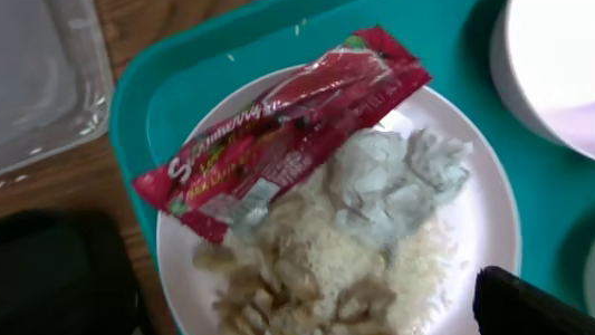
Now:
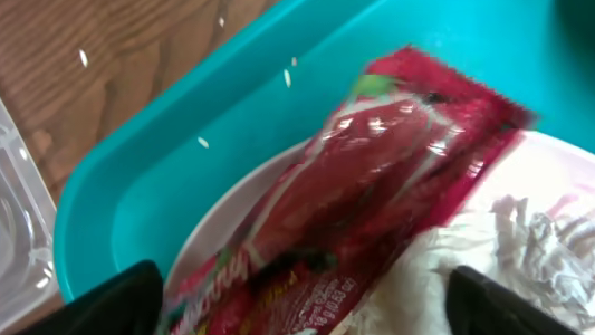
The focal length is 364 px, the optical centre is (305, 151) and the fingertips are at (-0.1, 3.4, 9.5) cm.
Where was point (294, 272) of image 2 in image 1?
[284, 125]
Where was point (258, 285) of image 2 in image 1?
[260, 131]
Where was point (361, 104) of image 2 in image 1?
[343, 49]
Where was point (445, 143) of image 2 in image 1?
[384, 76]
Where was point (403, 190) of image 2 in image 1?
[356, 93]
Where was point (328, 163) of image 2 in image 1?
[318, 74]
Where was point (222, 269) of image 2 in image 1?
[245, 111]
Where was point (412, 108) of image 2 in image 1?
[370, 58]
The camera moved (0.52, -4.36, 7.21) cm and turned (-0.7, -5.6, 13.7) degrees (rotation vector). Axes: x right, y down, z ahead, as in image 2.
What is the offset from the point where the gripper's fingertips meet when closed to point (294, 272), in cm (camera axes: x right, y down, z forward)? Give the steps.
Same point in image 1: (284, 125)
Lens distortion: small
Without the rotation = (284, 125) rotated by (0.7, 5.6, -13.7) degrees = (313, 122)
Disparity in y = 122 − 272 = -150 px
Pixels from centre = 122 − 151 = -29 px
Depth = (focal length × move down − pixels from centre × move ahead) ÷ disparity = (364 × (-4.36) − (-29) × 7.21) ÷ (-150) = (-1587.04 − (-209.09)) ÷ (-150) = -1377.95 ÷ (-150) = 9.2 cm
Right of the camera = (x − centre x) × depth ÷ focal length = (294 − 305) × 9.2 ÷ 364 = -0.3 cm
Down from the camera = (y − centre y) × depth ÷ focal length = (272 − 151) × 9.2 ÷ 364 = 3.1 cm
Offset = (right, down, depth) − fingertips = (-0.3, 3.1, 9.2) − (-0.1, 3.4, 9.5) = (-0.2, -0.3, -0.3) cm
Would the fingertips close on that exact spot? yes
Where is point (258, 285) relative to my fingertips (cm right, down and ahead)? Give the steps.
Same point in image 1: (260, 131)
Lens distortion: small
Without the rotation = (260, 131) rotated by (0.7, 5.6, -13.7) degrees = (292, 134)
Disparity in y = 134 − 285 = -151 px
Pixels from centre = 134 − 151 = -17 px
Depth = (focal length × move down − pixels from centre × move ahead) ÷ disparity = (364 × (-4.36) − (-17) × 7.21) ÷ (-151) = (-1587.04 − (-122.57)) ÷ (-151) = -1464.47 ÷ (-151) = 9.7 cm
Right of the camera = (x − centre x) × depth ÷ focal length = (258 − 305) × 9.7 ÷ 364 = -1.3 cm
Down from the camera = (y − centre y) × depth ÷ focal length = (285 − 151) × 9.7 ÷ 364 = 3.6 cm
Offset = (right, down, depth) − fingertips = (-1.3, 3.6, 9.7) − (-0.1, 3.4, 9.5) = (-1.2, 0.2, 0.2) cm
Would the fingertips close on that exact spot? yes
